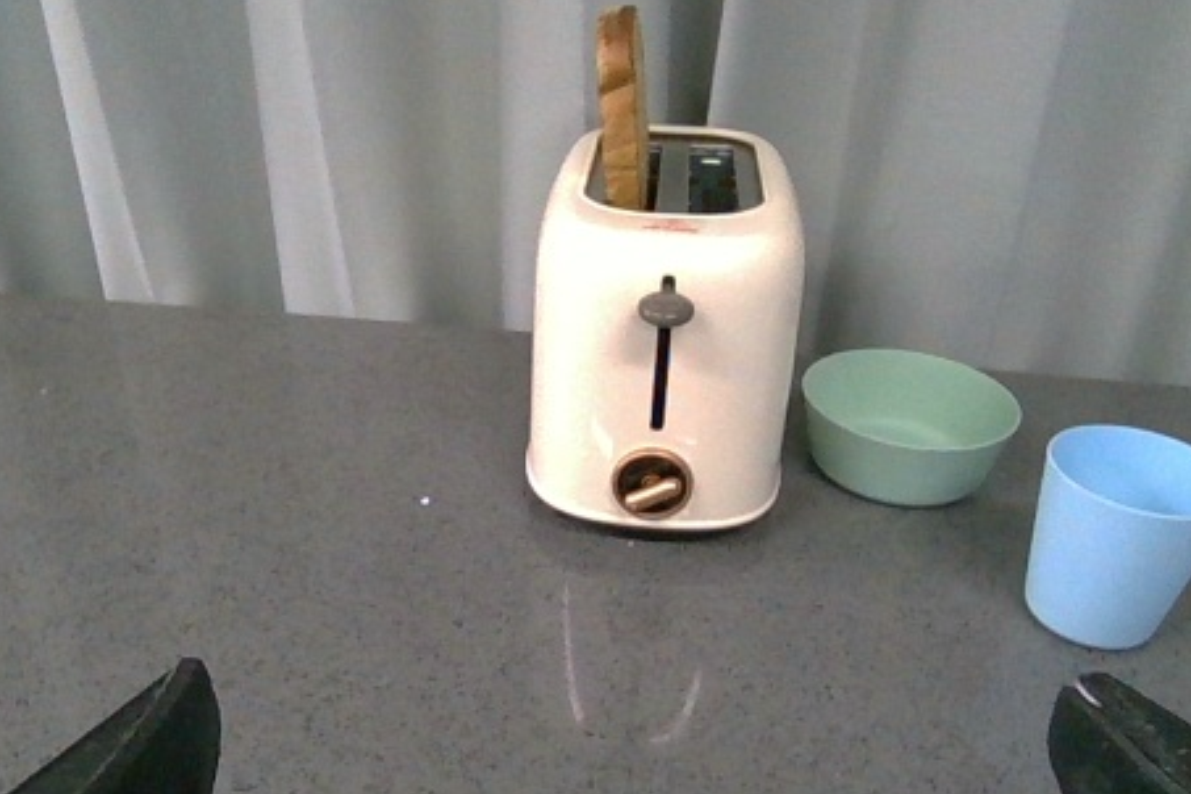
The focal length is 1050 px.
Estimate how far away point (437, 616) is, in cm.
49.4
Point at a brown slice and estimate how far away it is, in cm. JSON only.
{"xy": [619, 27], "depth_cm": 50.4}
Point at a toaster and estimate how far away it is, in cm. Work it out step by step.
Position in the image: (666, 303)
Endpoints: (534, 321), (794, 335)
Size in the image = √((794 - 534)² + (335 - 321)²) = 260 px
Actual size ≈ 12.2 cm
Distance from the camera = focal length × actual size / size in the image = 1050 × 12.2 / 260 = 49.3 cm
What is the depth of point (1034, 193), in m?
0.665
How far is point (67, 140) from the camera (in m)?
0.762
